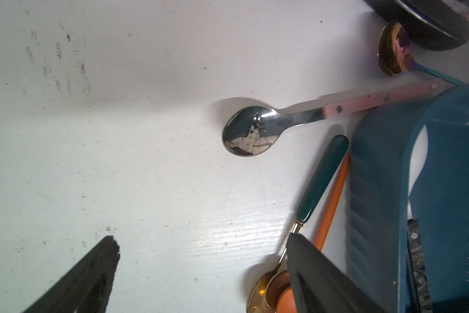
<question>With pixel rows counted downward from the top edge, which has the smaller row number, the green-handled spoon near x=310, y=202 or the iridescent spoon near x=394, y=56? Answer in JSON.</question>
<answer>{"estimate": "the iridescent spoon"}</answer>
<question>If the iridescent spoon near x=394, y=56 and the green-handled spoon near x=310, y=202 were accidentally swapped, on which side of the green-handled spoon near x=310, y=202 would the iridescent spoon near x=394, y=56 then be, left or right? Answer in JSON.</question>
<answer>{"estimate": "left"}</answer>
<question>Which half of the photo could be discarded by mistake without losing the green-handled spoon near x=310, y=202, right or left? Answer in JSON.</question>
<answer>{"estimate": "left"}</answer>
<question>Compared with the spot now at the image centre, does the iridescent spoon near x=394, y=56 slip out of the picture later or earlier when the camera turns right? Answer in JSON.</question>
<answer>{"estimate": "later"}</answer>
